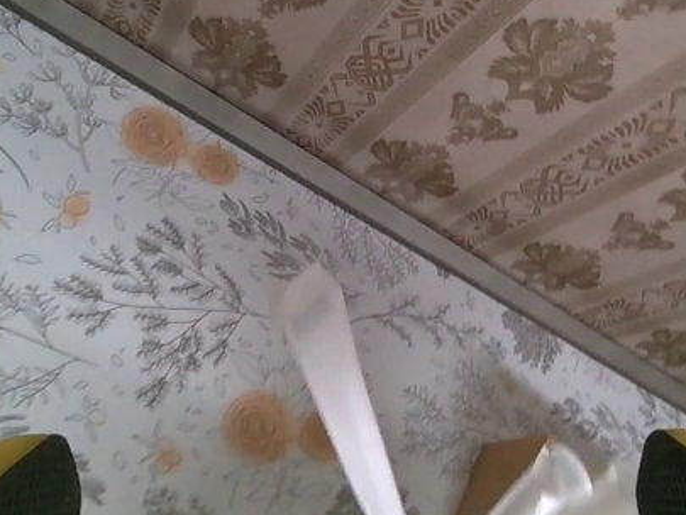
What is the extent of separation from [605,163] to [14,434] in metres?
0.355

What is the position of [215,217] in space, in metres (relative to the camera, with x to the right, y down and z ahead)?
(-0.077, -0.025, 0.399)

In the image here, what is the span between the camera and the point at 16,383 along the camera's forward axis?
1.051 ft

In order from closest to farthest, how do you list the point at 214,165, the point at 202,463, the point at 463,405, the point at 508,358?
the point at 202,463 → the point at 214,165 → the point at 463,405 → the point at 508,358

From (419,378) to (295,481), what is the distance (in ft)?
0.355

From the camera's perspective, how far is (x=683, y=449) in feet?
0.276

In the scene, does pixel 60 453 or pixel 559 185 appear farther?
pixel 559 185

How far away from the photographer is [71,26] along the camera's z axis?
40.7cm

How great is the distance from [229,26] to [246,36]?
0.012 m

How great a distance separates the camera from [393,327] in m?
0.438

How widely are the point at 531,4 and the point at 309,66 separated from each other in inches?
5.60

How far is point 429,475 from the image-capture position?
0.417 metres

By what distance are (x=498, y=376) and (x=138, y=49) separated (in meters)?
0.332

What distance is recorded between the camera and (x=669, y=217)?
422mm

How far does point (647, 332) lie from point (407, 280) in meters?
0.228

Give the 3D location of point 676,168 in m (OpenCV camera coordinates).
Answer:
(0.198, -0.053, 0.386)

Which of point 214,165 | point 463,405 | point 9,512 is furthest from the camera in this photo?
point 463,405

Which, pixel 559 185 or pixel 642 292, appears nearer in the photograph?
pixel 559 185

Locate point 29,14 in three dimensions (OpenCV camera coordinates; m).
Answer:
(-0.191, -0.148, 0.393)

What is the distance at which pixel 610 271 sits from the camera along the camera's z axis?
488 mm

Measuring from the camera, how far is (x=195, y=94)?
0.436 metres

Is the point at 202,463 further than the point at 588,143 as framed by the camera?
No

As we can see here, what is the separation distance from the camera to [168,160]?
396 mm
